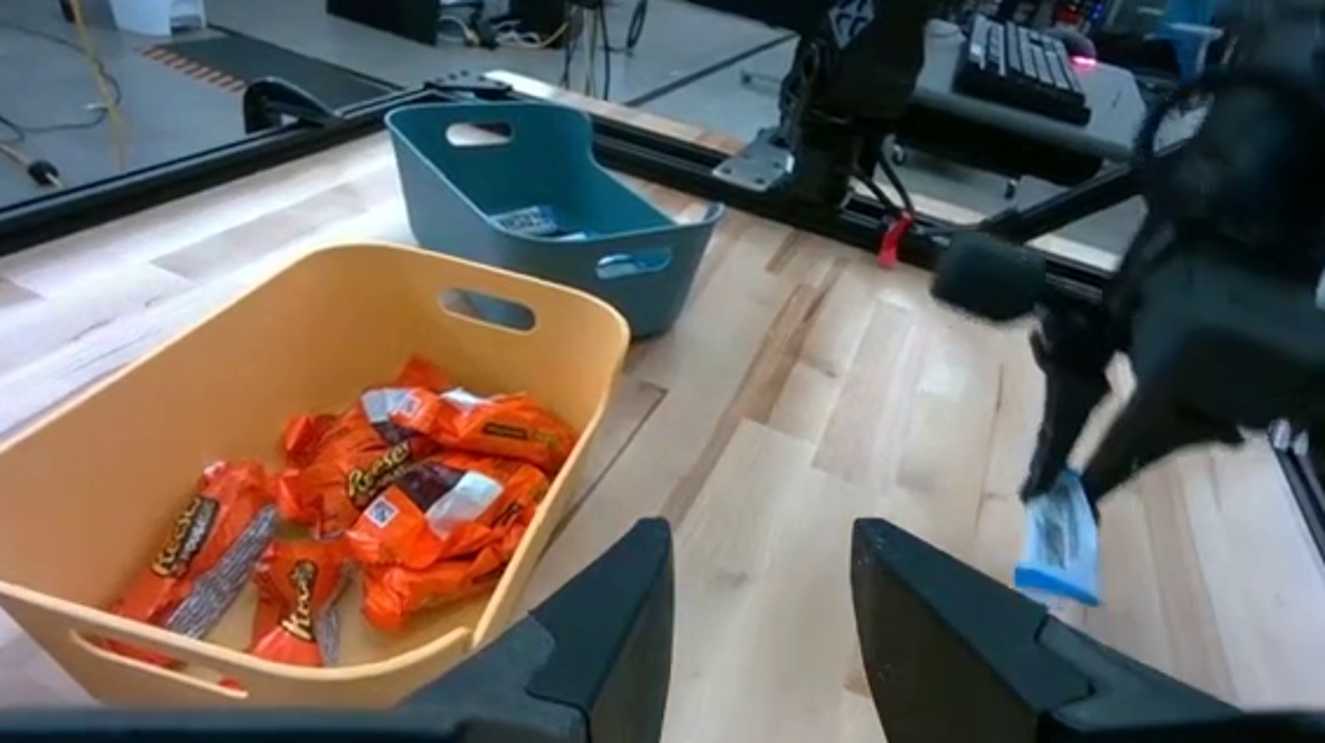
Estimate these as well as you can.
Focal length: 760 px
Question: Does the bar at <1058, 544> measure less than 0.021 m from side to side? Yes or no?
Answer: No

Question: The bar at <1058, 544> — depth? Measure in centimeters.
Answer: 31.5

